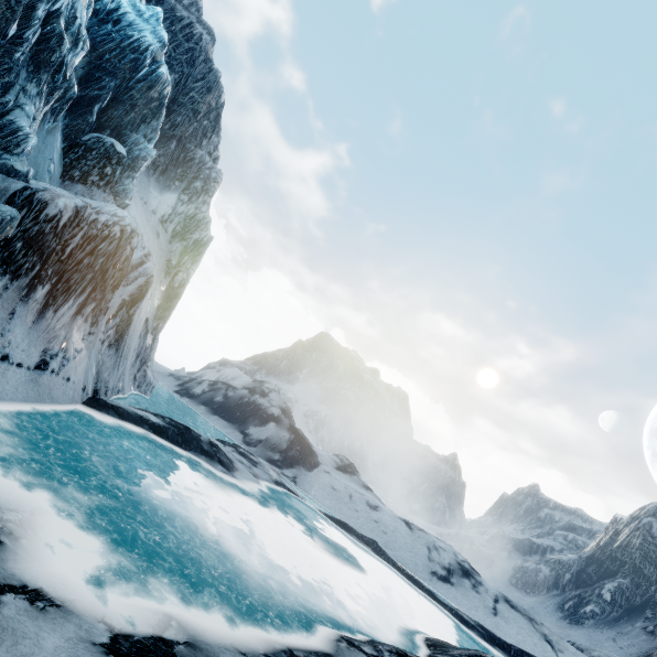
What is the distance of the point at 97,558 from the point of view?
5630 millimetres

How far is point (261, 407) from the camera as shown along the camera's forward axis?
3547 centimetres

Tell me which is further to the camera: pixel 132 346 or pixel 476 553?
pixel 476 553

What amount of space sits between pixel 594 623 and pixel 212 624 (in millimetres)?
51294

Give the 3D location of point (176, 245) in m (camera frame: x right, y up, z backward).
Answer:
(-10.05, 5.47, -23.09)

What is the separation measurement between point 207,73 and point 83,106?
18284mm

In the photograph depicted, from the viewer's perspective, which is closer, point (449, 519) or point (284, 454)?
point (284, 454)

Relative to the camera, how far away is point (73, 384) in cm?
1147

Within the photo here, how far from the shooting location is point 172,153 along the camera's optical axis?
24.0 meters

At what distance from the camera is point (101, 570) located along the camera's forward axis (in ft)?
17.9

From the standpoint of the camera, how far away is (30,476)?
6508 millimetres

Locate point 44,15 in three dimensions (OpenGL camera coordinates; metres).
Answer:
(-7.25, 7.96, -8.88)

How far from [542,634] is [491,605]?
3679 millimetres

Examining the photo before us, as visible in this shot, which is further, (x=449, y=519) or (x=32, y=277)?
(x=449, y=519)

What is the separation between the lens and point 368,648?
796 cm

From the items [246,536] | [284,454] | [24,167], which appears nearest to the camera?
[24,167]

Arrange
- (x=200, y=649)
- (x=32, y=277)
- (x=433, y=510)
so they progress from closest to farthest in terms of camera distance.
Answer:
1. (x=200, y=649)
2. (x=32, y=277)
3. (x=433, y=510)

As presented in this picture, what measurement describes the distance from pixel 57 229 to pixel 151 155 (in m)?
6.19

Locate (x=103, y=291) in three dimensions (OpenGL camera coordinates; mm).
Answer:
(-7770, 1257, -11933)

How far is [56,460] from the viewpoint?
784cm

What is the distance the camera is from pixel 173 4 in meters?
24.6

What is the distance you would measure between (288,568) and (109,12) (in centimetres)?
1928

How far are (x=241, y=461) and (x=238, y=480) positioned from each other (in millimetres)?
3939
